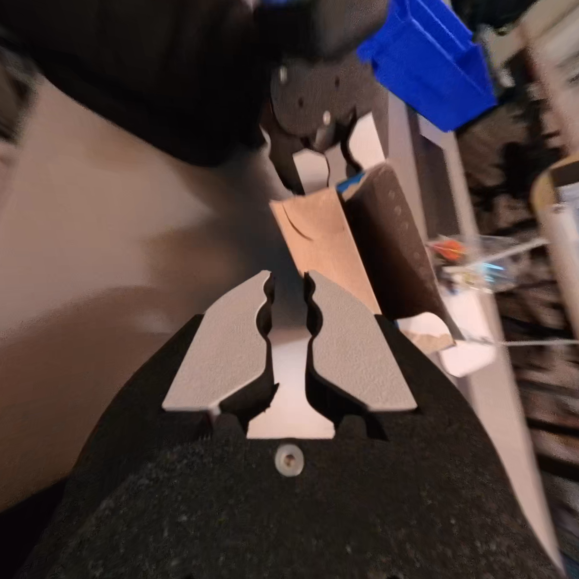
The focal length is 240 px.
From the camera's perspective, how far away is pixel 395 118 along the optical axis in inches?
20.62

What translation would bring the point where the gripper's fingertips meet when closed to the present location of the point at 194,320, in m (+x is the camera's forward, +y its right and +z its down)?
(-0.051, -0.036, 0.020)

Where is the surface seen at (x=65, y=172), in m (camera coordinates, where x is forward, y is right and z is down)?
(0.217, -0.200, -0.105)

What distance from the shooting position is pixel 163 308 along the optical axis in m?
0.229

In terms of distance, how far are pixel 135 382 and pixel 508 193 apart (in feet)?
8.440

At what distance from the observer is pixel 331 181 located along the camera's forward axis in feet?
1.232

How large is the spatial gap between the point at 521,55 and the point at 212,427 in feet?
8.270

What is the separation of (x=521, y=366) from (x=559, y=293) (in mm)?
1415

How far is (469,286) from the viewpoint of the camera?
16.19 inches

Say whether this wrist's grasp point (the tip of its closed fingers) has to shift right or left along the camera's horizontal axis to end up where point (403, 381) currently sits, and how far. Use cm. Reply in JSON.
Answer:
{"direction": "right", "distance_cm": 3.3}

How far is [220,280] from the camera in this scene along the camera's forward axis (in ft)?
0.856

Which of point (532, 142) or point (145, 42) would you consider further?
point (532, 142)

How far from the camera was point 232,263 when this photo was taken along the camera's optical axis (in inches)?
10.71

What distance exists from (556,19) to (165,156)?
587.5 centimetres

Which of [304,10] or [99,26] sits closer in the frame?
[304,10]

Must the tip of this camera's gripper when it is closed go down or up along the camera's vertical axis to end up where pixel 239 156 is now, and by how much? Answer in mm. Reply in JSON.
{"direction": "up", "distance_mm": 161}

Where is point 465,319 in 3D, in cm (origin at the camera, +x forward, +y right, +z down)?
(44.8, 32.5, 5.5)

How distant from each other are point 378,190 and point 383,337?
137 mm

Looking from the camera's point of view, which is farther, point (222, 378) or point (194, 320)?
point (194, 320)

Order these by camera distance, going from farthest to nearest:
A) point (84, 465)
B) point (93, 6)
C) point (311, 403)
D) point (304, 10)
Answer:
point (93, 6), point (304, 10), point (311, 403), point (84, 465)

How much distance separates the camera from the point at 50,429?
0.177 m

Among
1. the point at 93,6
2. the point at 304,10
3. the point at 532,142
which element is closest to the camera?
the point at 304,10

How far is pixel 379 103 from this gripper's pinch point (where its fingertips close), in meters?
0.165

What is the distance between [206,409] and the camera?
0.205ft

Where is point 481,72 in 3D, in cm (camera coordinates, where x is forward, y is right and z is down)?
(58.1, 45.8, -51.9)

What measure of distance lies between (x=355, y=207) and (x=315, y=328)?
0.132 m

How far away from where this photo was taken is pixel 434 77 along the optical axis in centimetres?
50.2
